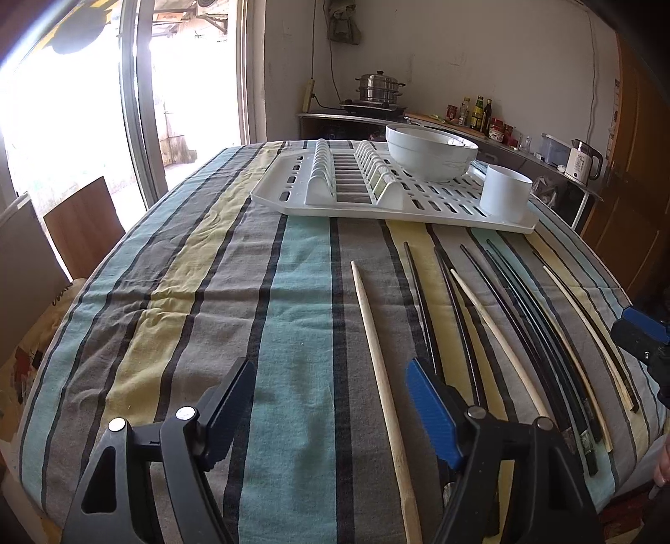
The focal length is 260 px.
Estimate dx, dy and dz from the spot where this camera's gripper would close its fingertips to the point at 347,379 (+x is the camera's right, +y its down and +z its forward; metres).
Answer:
(0.009, 0.013, 0.006)

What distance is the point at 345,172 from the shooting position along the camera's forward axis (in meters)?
0.360

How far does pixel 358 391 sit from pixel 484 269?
170 mm

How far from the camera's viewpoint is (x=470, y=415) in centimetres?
6.8

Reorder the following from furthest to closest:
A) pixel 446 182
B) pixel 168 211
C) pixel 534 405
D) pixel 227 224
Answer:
pixel 446 182 > pixel 168 211 > pixel 227 224 > pixel 534 405

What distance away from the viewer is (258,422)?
0.116m

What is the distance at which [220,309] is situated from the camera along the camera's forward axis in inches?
6.66

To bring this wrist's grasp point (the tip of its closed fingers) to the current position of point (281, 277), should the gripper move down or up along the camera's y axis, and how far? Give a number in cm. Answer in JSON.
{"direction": "up", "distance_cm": 4.6}

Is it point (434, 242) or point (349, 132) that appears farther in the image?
point (349, 132)

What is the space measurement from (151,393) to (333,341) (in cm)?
11.9

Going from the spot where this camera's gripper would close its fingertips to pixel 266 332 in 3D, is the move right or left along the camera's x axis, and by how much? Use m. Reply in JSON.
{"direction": "left", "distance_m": 0.041}

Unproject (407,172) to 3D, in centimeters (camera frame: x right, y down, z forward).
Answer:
(12.4, -19.9, 37.8)

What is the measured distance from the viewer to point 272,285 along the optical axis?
18.6 centimetres

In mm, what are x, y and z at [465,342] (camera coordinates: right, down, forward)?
(88, 33, 153)

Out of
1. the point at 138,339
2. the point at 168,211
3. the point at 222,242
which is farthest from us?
the point at 168,211

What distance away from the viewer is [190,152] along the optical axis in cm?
208.4

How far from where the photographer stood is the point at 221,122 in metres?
1.210

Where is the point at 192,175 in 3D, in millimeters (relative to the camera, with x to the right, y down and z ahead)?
(-260, -219, 393)

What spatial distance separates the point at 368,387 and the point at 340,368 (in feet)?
0.064

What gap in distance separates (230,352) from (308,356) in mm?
48

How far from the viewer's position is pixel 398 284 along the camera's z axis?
193 millimetres

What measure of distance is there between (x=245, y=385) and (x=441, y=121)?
55.65 inches

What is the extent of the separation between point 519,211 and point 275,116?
1.376 metres

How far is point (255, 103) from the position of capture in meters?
1.067

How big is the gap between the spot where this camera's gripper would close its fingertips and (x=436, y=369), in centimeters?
6.3

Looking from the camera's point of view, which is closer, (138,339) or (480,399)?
(480,399)

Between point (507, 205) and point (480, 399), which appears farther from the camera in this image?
point (507, 205)
